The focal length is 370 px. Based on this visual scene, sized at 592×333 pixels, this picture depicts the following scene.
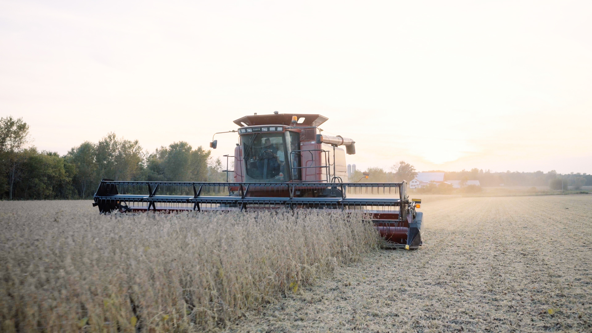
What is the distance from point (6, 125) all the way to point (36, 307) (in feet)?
101

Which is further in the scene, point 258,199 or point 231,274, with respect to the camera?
point 258,199

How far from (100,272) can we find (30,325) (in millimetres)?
500

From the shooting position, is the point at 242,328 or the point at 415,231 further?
the point at 415,231

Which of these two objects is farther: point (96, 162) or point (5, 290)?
point (96, 162)

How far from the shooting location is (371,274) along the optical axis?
541cm

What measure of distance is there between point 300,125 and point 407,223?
3.67m

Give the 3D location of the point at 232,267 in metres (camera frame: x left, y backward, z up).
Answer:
(0.61, -3.62, -0.98)

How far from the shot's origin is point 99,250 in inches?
117

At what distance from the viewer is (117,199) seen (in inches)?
321

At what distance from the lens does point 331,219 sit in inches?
258

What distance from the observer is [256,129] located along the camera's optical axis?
29.3ft

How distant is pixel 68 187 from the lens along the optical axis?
32.5 m

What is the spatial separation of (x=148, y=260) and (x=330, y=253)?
3.54 m

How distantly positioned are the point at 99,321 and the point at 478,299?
3826 millimetres

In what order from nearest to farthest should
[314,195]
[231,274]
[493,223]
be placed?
1. [231,274]
2. [314,195]
3. [493,223]

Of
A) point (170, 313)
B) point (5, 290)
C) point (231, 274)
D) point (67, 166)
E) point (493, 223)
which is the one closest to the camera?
point (5, 290)

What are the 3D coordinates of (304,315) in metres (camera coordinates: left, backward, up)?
(-0.08, -3.73, -1.49)

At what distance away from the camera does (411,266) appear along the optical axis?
599cm

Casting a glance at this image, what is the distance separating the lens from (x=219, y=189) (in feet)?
27.9

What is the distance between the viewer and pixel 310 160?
9.12 metres

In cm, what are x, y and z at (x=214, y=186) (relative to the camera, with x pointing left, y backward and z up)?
(177, -806, -44)

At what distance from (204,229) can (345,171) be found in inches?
321
